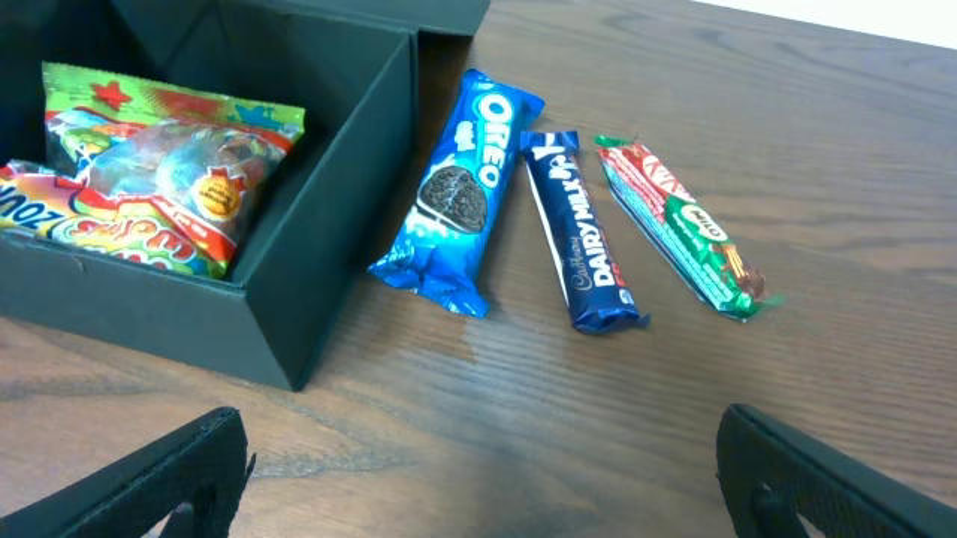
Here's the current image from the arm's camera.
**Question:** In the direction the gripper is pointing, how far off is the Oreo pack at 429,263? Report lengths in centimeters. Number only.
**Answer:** 13

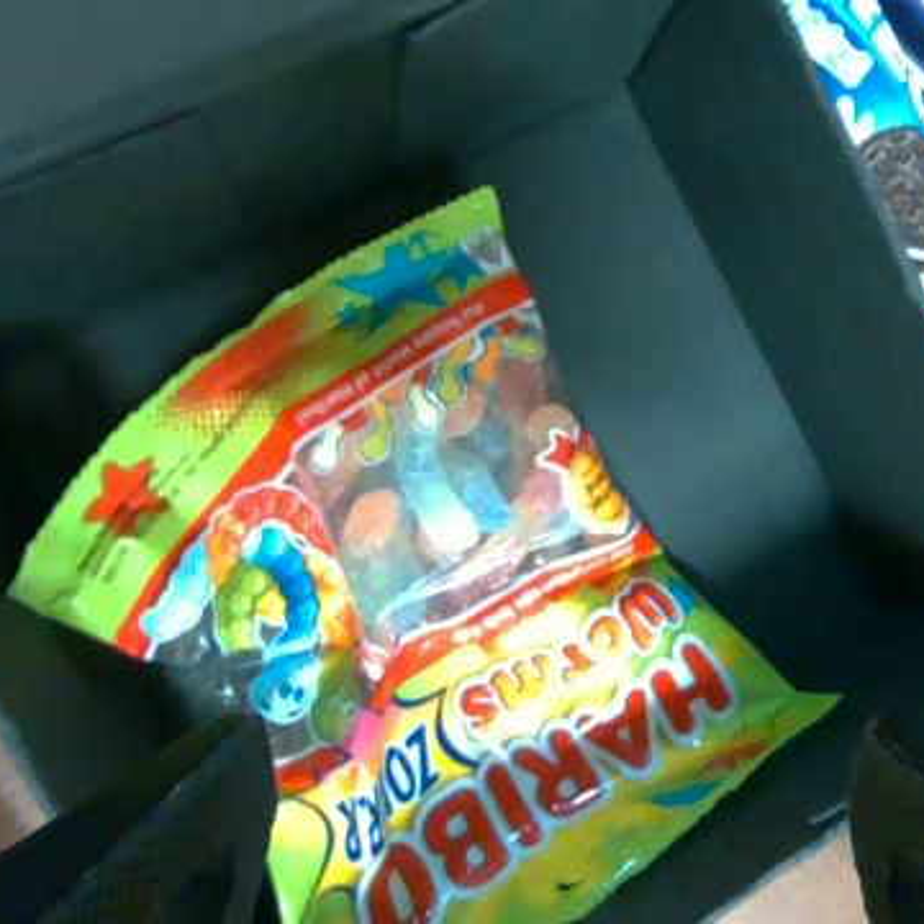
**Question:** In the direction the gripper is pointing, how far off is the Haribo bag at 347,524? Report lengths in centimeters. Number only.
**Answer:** 10

